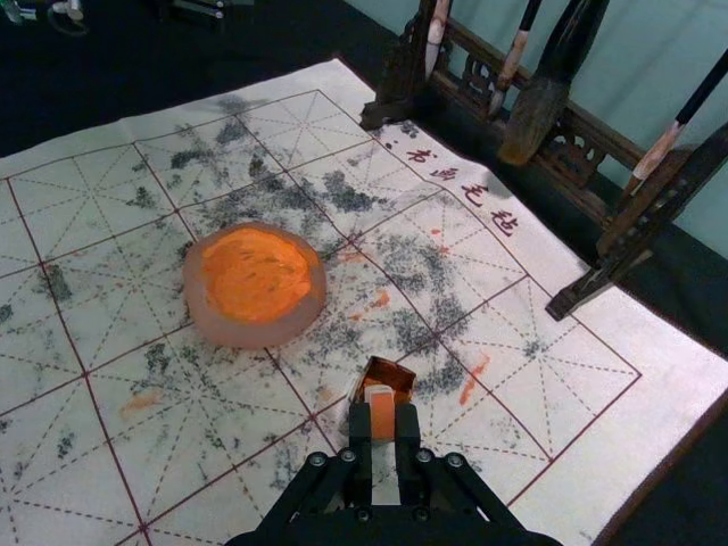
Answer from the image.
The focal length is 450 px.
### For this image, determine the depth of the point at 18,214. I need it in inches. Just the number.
13.2

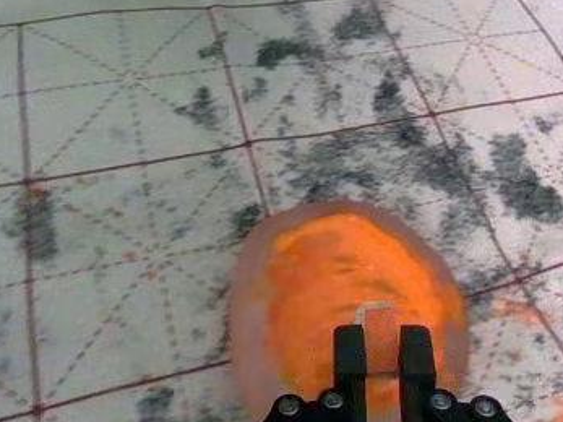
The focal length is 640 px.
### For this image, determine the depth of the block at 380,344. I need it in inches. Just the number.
6.1

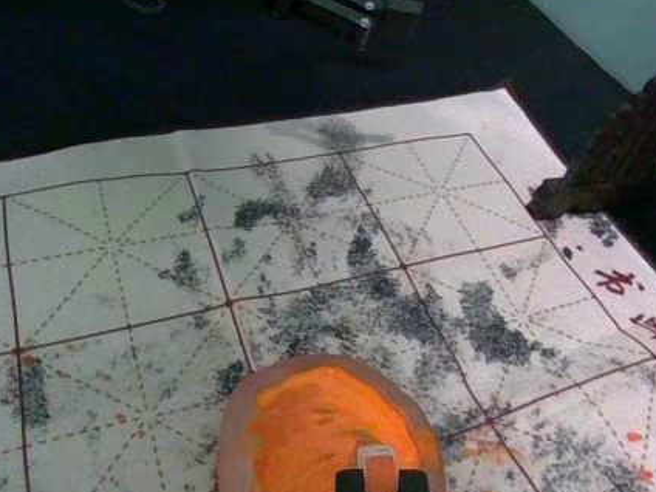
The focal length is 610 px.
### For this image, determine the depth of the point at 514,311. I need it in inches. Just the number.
12.8

